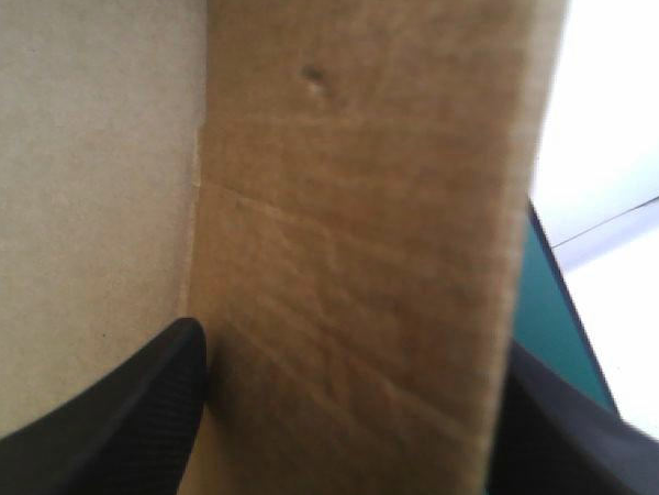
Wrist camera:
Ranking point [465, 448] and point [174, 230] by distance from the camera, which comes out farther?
point [174, 230]
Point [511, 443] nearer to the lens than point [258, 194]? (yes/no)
yes
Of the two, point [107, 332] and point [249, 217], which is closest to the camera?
point [249, 217]
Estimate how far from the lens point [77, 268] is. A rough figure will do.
16 centimeters
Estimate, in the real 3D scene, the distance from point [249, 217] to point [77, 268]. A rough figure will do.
6 centimeters
